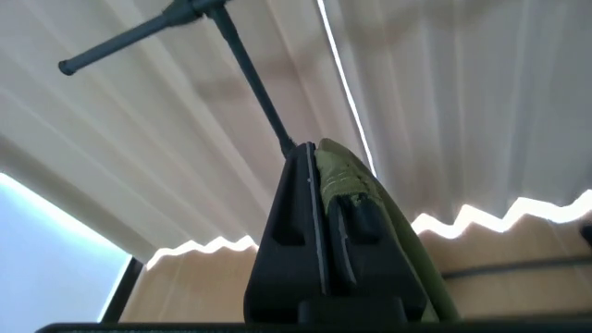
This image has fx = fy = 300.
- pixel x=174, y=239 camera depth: 63.3 inches.
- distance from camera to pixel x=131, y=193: 51.3 inches.
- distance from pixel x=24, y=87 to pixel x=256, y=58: 28.6 inches.
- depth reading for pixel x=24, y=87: 35.4 inches.
